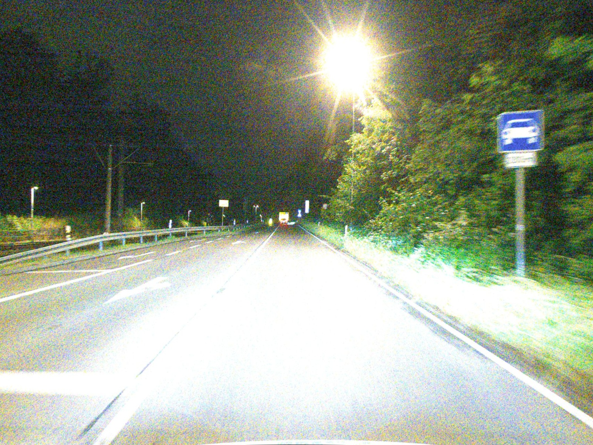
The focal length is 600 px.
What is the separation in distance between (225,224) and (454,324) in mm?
48775

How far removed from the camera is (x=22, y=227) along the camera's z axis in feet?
151

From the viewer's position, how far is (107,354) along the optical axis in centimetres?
649

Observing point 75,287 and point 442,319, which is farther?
point 75,287

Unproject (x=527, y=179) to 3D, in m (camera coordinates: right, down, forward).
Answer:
(4.46, -0.80, 11.58)

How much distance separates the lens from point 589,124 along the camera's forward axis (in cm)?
930

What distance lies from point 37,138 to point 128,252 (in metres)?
40.9

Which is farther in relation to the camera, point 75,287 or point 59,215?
point 59,215

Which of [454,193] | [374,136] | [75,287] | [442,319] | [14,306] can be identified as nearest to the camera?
[442,319]

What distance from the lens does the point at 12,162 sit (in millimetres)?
58880

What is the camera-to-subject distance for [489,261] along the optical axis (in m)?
12.5

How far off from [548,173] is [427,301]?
10.3 ft

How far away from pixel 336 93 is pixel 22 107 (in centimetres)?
3138

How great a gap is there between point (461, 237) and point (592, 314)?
7075 mm

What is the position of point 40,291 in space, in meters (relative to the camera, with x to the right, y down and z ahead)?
(-5.21, 1.34, 12.15)

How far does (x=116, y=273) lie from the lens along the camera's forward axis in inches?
647

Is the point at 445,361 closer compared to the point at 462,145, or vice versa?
the point at 445,361

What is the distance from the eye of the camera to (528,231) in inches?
434

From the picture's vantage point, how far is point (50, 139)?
73177mm

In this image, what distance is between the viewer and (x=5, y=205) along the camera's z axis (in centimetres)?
5139

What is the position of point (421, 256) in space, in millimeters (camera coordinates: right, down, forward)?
(2962, 771, 14231)

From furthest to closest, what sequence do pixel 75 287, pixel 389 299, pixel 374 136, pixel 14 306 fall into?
pixel 374 136 → pixel 75 287 → pixel 389 299 → pixel 14 306

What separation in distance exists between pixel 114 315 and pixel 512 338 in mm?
5707
